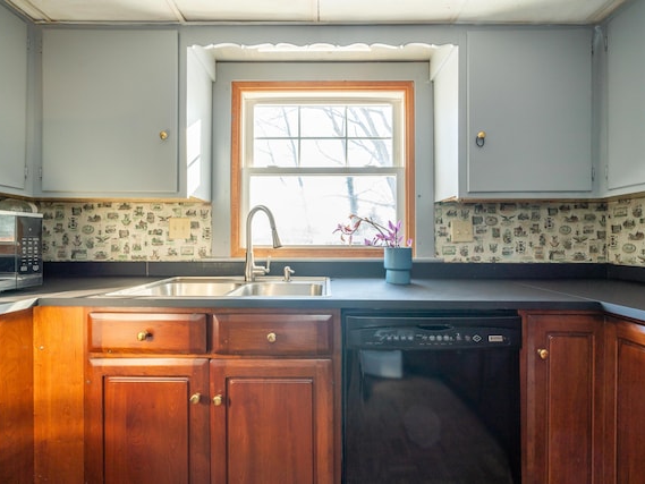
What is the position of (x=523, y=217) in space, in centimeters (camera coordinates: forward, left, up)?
(186, -106, 13)

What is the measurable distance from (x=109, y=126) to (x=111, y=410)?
118cm

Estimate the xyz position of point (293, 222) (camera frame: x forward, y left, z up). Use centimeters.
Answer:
(193, 16, 11)

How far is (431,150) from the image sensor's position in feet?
6.24

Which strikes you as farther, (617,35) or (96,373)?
(617,35)

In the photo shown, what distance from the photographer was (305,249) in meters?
1.88

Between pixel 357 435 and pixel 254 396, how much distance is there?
0.38 metres

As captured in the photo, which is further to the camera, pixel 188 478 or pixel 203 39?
pixel 203 39

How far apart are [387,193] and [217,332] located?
119cm

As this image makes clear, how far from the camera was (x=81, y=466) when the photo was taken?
1201 millimetres

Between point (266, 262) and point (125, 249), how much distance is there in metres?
0.76

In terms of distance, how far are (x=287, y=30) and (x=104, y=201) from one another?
1247 millimetres

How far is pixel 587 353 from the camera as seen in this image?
1209 millimetres

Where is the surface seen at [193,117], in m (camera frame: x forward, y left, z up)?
(1.63, 0.61, 0.59)

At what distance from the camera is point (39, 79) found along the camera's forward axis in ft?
5.04

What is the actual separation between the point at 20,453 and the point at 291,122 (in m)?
1.83

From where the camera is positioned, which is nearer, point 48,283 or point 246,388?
point 246,388

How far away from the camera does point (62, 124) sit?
1.54 m

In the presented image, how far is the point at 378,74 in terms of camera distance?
6.22 feet

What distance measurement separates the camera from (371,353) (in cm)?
118

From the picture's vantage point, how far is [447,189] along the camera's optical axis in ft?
5.63
